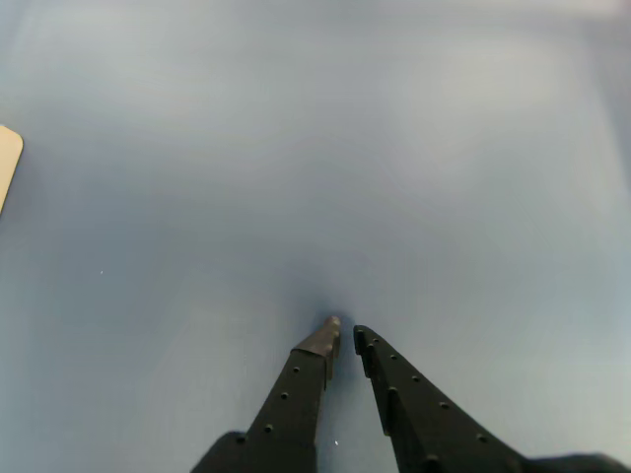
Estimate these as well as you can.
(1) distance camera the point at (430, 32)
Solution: 14.2 cm.
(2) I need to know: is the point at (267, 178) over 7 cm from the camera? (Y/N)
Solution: Y.
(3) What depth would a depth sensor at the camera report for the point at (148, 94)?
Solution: 13.6 cm.
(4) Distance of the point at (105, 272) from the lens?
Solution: 12.6 cm.
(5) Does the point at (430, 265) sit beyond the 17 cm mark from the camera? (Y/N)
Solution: N.
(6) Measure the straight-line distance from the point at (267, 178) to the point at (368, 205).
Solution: 5.6 cm.
